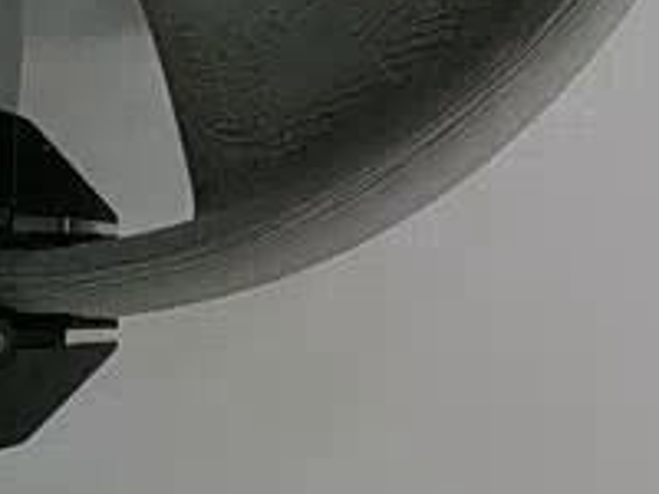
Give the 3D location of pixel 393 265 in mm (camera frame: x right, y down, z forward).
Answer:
(24, 7, 257)

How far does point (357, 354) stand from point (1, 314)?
0.468 feet

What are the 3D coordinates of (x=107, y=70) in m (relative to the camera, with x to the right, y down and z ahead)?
(-0.085, -0.068, 0.289)

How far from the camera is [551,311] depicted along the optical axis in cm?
24.7

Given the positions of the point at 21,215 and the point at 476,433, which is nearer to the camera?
the point at 21,215

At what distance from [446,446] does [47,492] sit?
0.459ft

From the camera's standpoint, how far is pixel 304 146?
0.134 metres

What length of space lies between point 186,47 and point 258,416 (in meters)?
0.146

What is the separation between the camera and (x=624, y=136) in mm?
257

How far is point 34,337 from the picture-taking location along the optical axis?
0.422ft

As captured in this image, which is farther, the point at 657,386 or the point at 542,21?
the point at 657,386

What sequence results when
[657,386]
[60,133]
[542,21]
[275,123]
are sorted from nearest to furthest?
[542,21]
[275,123]
[657,386]
[60,133]

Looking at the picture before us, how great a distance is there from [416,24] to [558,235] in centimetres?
14.0

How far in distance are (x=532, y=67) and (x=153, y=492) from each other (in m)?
0.201

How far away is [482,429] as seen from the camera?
0.791 feet

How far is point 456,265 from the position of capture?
0.835ft

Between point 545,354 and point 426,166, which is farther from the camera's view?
point 545,354

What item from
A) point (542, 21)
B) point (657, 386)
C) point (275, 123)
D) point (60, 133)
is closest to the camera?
point (542, 21)

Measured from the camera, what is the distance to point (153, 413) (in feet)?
0.840

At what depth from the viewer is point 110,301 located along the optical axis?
12.5 centimetres

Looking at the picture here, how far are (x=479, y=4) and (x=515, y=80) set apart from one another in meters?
0.025

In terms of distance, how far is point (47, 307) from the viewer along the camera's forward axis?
128 millimetres

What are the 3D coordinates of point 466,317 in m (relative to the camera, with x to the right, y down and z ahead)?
(0.049, 0.025, 0.250)
